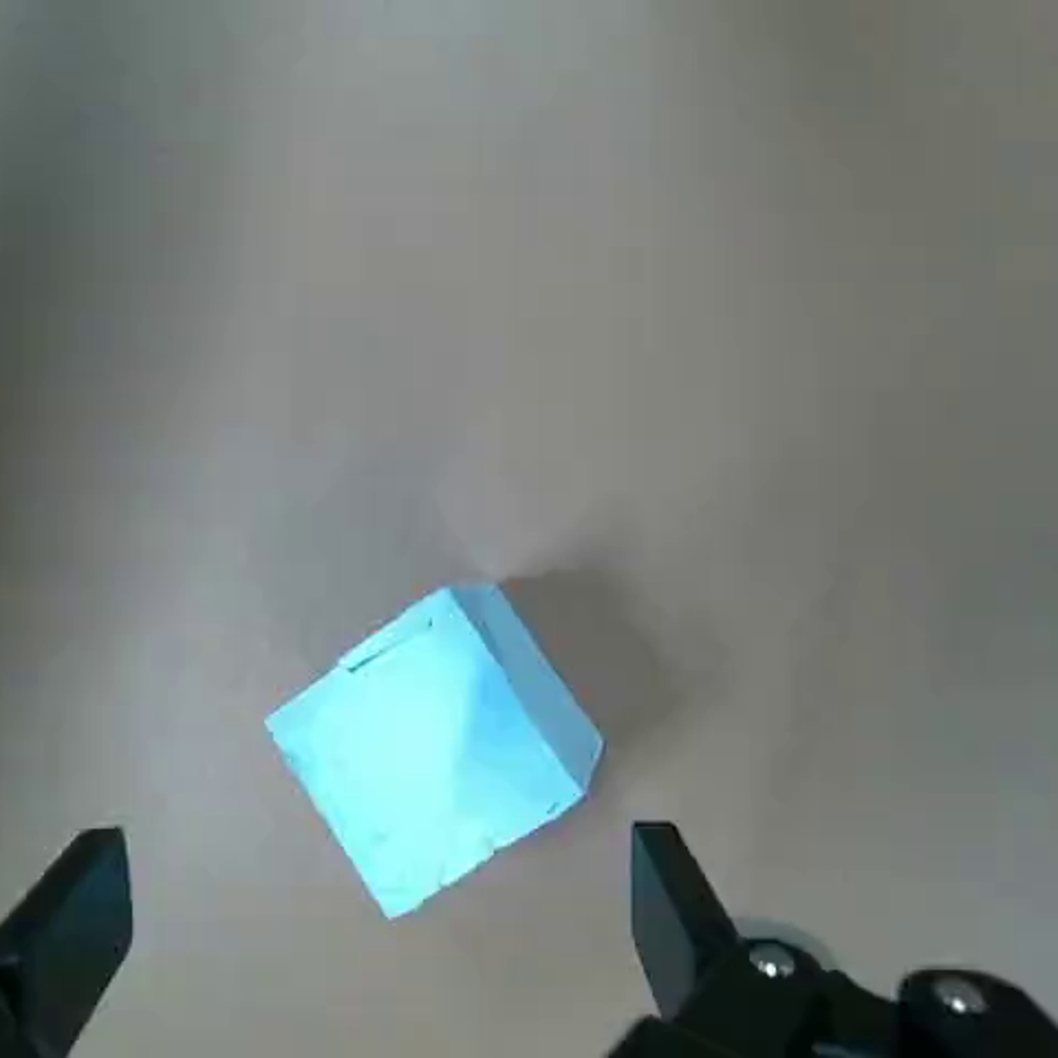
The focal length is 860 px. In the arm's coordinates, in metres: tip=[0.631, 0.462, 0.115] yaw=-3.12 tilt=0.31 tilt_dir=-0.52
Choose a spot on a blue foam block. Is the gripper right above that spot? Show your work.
Blue foam block: pixel (439, 743)
Where the gripper would land: (457, 768)
Gap right in the picture ~ -0.004 m
Gap up in the picture ~ 0.005 m
Picture right, in the arm's axes = (cos(yaw), sin(yaw)) = (cos(-3.12), sin(-3.12)) = (-1.000, -0.022)
Picture up, in the arm's axes = (-sin(yaw), cos(yaw)) = (0.022, -1.000)
Move = gap right * picture right + gap up * picture up = -0.004 * (-1.000, -0.022) + 0.005 * (0.022, -1.000) = (0.004, -0.005) m
Target = tip + move = (0.631, 0.462) + (0.004, -0.005) = (0.635, 0.457) m
Length of the move = sqrt(0.004**2 + (-0.005)**2) = 0.006 m
Lined up (within 0.02 m)? 0.006 < 0.02, so yes
